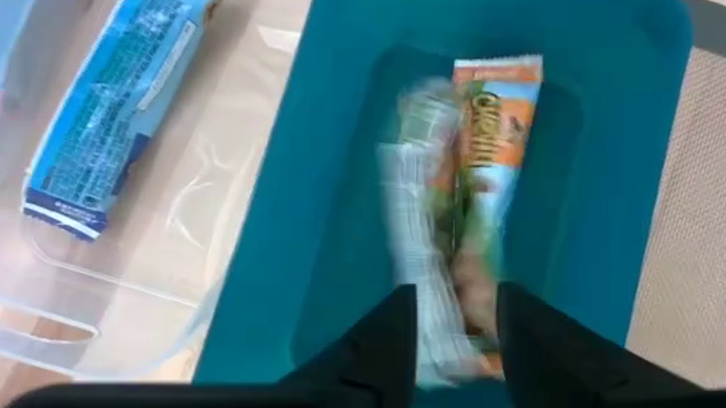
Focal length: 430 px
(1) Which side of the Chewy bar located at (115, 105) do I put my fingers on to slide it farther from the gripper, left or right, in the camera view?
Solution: Right.
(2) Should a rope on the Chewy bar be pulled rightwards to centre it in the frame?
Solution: Yes.
